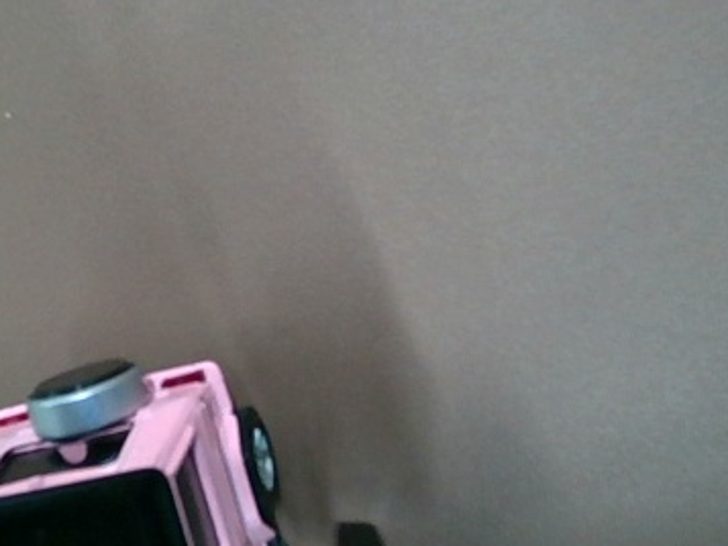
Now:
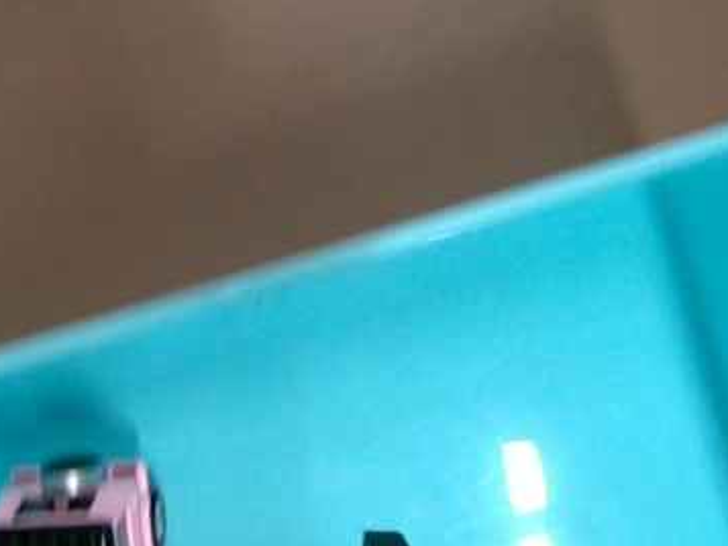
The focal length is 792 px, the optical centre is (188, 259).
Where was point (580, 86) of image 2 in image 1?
out of view
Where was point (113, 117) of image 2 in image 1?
[520, 487]
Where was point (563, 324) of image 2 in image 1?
out of view
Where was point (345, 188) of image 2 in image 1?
out of view
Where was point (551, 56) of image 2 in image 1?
out of view
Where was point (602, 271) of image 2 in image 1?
out of view
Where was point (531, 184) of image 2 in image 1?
out of view
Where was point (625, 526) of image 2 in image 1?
out of view
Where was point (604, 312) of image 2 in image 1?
out of view
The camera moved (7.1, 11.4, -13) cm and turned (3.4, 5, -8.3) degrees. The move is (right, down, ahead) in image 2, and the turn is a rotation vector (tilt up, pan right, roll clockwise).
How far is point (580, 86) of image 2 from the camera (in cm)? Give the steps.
In image 1: out of view, so can't triangulate
Depth ≈ 26.4 cm
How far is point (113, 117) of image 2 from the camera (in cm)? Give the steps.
In image 1: (520, 487)
Lens distortion: small
With the camera's turn undone = (520, 487) rotated by (-3.4, -5, 8.3) degrees = (409, 571)
Parallax in y = 571 - 117 = 454 px
Pixels from centre = 571 - 259 = 312 px
Depth = (focal length · move down - pixels from centre · move ahead) / parallax = (792 · 11.4 - 312 · (-13)) / 454 = (9028.8 - (-4056)) / 454 = 13084.8 / 454 = 28.8 cm
